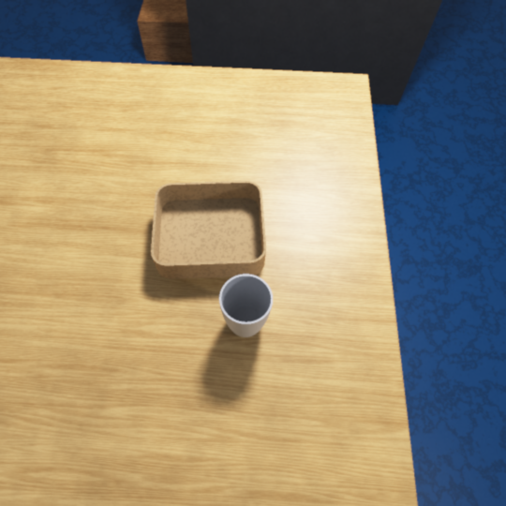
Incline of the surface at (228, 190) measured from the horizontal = 90 degrees
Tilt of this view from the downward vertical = 28 degrees
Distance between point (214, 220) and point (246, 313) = 13.3 cm
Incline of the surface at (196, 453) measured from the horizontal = 0 degrees
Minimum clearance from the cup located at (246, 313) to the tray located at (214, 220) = 3.3 cm
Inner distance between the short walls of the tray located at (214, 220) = 12.7 cm
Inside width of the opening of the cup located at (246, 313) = 4.9 cm
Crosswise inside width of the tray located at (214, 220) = 11.1 cm
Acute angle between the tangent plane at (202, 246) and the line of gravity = 90 degrees
